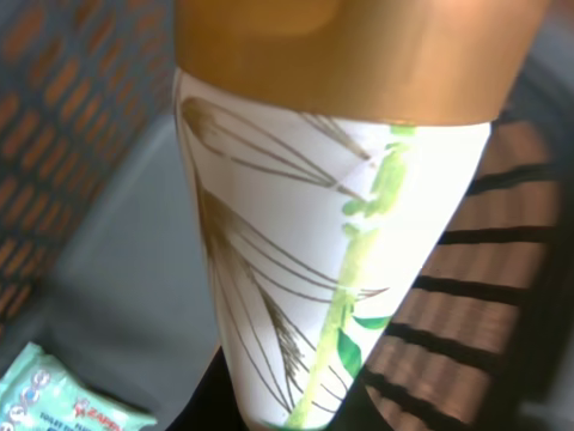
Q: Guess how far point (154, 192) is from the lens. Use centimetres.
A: About 36.0 centimetres.
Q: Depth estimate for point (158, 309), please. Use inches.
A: It's about 13.8 inches away.
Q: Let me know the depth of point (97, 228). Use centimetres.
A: Roughly 34.4 centimetres from the viewpoint.
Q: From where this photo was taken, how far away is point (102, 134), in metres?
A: It's roughly 0.295 metres from the lens.
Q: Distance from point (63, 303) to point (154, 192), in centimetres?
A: Roughly 12.6 centimetres in a straight line.
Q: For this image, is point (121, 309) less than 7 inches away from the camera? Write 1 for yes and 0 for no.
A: 0
